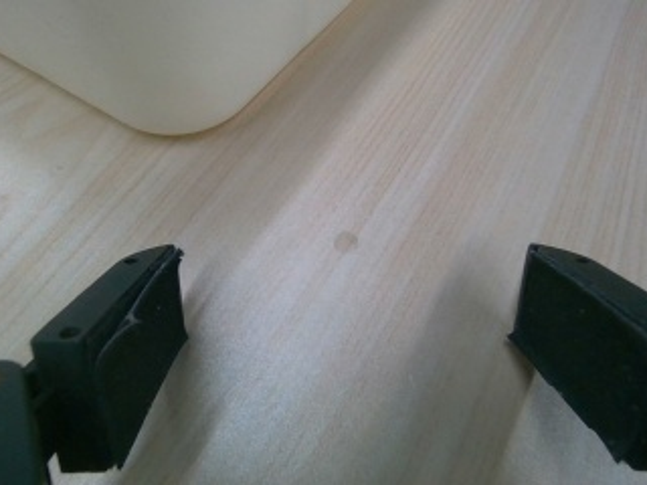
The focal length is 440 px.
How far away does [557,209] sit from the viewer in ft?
0.406

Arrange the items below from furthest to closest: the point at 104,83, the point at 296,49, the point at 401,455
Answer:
the point at 296,49
the point at 104,83
the point at 401,455

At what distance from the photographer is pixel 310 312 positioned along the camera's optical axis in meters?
0.106

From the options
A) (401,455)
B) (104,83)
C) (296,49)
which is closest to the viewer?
(401,455)

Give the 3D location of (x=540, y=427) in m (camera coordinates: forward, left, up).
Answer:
(0.096, -0.047, -0.040)

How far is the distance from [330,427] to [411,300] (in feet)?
0.117

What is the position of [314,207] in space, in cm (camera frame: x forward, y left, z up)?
(12.0, 0.3, 1.0)

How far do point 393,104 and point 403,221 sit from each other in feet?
0.144

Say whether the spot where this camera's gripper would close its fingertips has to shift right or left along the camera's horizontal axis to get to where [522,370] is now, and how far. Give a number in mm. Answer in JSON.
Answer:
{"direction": "right", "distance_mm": 40}

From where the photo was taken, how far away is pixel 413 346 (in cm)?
10.3

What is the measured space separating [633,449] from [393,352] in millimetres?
48

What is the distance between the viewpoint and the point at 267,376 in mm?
98

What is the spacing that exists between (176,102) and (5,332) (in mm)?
71

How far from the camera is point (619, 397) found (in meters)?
0.063

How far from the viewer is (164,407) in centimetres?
9.3

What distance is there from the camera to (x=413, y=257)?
0.114 m

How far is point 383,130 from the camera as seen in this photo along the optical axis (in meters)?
0.135

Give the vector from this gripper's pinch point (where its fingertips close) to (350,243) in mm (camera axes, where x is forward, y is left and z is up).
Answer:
(1, -2, 7)

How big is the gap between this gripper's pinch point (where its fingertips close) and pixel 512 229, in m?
0.047

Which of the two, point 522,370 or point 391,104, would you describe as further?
point 391,104

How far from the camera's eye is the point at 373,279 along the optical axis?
11.0 centimetres

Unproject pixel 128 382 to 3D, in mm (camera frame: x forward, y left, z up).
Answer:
(69, 31, -22)

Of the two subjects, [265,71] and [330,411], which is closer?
[330,411]

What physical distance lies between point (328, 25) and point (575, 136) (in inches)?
3.48

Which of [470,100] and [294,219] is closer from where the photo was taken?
[294,219]

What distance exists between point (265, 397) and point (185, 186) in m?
0.062

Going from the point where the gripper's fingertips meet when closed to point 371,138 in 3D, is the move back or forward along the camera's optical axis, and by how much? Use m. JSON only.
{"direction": "forward", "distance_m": 0.019}
